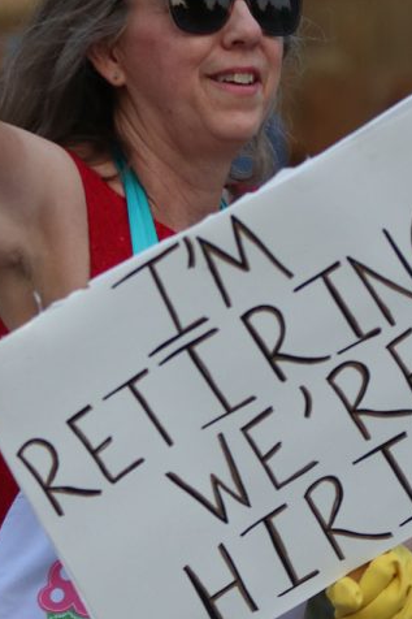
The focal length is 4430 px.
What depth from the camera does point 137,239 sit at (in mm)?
5114

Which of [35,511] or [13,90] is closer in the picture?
[35,511]

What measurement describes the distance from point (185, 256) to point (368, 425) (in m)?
0.34

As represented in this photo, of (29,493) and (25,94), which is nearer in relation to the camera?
(29,493)

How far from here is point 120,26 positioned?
5.26m

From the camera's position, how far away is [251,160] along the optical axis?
6.06 meters

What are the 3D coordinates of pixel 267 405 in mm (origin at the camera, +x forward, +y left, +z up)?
(4915, -68, -106)

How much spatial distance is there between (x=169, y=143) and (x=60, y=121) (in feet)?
0.78

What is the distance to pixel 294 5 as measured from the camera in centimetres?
525

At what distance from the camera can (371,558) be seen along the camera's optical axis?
16.4 feet

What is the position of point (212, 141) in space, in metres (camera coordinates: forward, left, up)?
(5.21, -0.01, 0.20)

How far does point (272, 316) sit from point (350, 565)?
0.31 m

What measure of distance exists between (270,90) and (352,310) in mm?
418

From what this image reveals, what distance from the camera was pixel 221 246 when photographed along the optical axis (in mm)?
4842

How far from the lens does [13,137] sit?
16.0 feet

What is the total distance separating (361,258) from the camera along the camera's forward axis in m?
4.96

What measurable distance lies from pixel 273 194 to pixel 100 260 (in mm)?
267

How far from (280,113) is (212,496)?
156 cm

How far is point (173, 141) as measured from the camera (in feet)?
17.3

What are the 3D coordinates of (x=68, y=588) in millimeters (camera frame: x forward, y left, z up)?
(4992, 155, -314)
